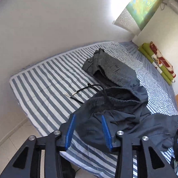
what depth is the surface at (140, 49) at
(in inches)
That's 47.3 inches.
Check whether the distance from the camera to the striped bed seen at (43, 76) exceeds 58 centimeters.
no
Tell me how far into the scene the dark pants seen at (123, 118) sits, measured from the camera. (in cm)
Estimated at 22.6 centimeters.
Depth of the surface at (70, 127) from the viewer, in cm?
Around 8.3 centimeters.
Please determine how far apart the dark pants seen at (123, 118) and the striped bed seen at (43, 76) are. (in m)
It comes to 0.309 meters.
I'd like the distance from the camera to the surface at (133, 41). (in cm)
150.7 centimeters.
